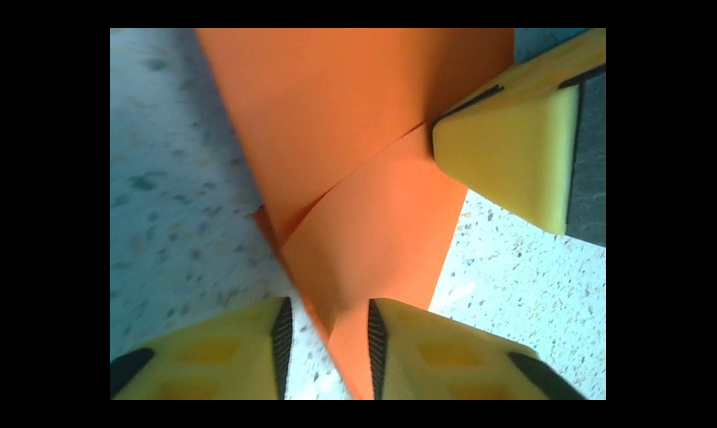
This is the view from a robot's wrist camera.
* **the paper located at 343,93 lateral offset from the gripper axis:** 0.3 cm right
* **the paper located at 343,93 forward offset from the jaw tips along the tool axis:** 2.4 cm
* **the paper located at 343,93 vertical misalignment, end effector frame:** 5.4 cm up
